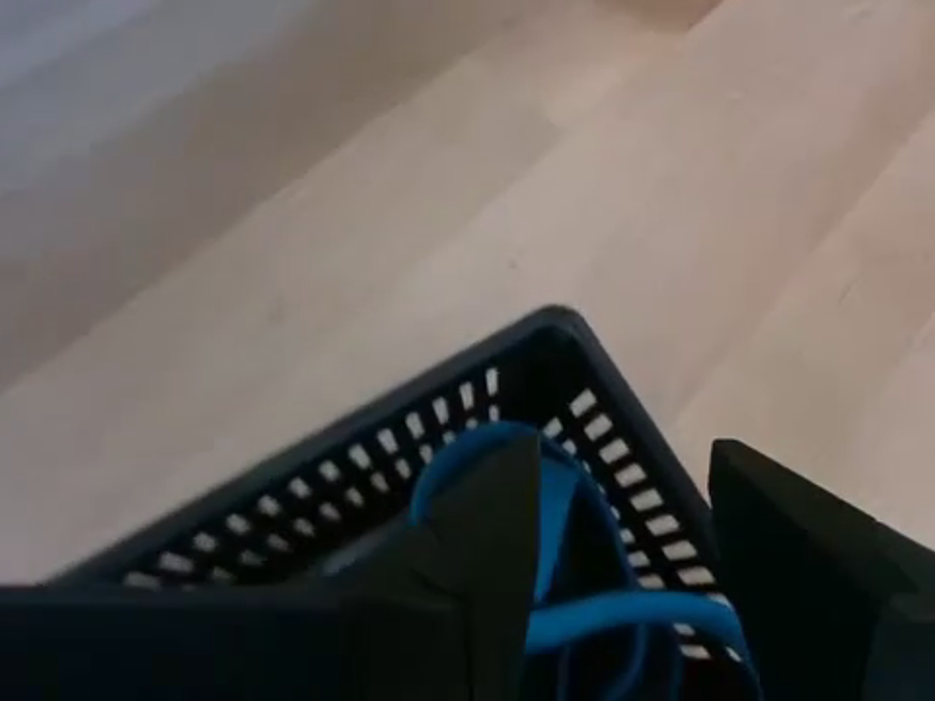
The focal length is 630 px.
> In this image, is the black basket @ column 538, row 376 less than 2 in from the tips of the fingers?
No.
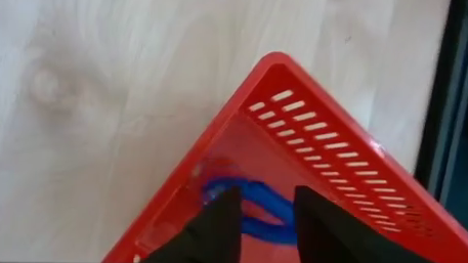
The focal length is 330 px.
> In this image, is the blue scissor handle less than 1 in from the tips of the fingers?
No.
